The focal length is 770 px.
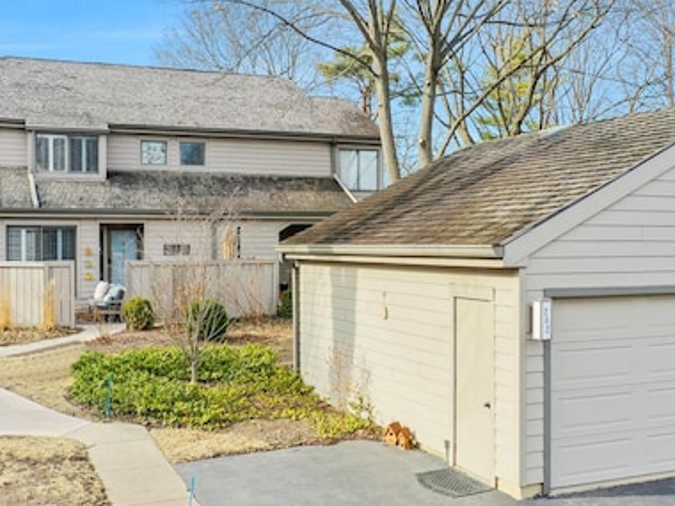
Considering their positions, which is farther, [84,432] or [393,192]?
[393,192]

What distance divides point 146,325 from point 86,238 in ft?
16.0

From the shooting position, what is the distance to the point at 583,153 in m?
8.75

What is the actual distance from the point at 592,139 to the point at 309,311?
5125mm

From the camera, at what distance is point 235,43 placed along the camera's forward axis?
2510 cm

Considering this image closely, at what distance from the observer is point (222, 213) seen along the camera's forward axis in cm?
2194

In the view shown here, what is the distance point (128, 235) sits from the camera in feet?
73.0

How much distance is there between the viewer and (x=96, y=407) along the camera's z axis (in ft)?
35.0

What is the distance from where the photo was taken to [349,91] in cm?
3075

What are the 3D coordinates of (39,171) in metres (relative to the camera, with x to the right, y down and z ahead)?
(-8.17, -2.26, 21.97)

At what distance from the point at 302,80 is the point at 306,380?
842 inches

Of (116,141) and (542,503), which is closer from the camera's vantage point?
(542,503)

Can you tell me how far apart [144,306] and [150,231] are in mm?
4611

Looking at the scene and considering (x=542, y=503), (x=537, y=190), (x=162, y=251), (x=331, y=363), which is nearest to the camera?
(x=542, y=503)

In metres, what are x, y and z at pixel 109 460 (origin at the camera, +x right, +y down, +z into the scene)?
(-2.35, 2.15, 8.22)

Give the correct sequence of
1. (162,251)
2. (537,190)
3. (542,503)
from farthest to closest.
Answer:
(162,251)
(537,190)
(542,503)

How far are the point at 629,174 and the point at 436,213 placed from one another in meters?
2.70

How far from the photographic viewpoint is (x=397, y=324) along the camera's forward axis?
9.34 metres

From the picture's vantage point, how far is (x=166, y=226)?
865 inches

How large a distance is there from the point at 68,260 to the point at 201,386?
433 inches

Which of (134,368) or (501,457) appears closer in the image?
(501,457)

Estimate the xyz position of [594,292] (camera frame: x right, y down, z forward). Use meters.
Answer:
(2.48, 0.38, 7.28)

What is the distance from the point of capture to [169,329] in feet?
44.1
